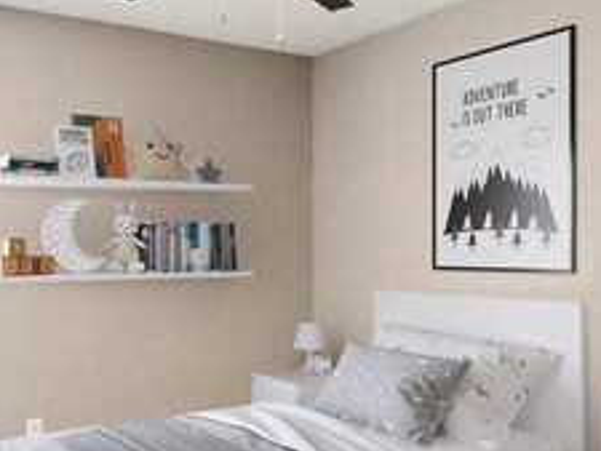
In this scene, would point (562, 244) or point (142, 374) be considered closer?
point (562, 244)

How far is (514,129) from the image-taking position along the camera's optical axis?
375cm

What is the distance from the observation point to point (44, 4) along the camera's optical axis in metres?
3.84

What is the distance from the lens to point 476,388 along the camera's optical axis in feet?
11.0

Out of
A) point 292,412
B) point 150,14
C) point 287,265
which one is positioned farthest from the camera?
point 287,265

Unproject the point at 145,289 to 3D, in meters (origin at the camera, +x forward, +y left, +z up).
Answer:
(4.32, 0.88, -0.36)

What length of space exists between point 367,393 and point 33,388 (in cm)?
176

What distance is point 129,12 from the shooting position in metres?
3.99

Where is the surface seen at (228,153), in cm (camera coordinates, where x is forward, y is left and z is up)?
(467, 45, 43)

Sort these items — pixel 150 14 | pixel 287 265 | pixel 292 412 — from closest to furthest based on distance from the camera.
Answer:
pixel 292 412 < pixel 150 14 < pixel 287 265

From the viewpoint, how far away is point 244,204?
4720 mm

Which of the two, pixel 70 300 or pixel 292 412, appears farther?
pixel 70 300

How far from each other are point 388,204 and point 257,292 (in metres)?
0.97

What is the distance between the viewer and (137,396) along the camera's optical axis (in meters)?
4.27

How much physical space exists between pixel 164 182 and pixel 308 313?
1403 mm

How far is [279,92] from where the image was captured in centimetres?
490

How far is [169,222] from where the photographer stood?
440 centimetres

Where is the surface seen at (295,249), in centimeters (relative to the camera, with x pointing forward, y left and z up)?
(494, 5, -15)

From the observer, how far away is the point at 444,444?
315 cm

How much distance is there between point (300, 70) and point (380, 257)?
4.42ft

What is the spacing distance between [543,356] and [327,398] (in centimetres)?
97

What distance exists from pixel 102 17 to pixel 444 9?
1767 mm

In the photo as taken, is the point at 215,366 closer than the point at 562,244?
No
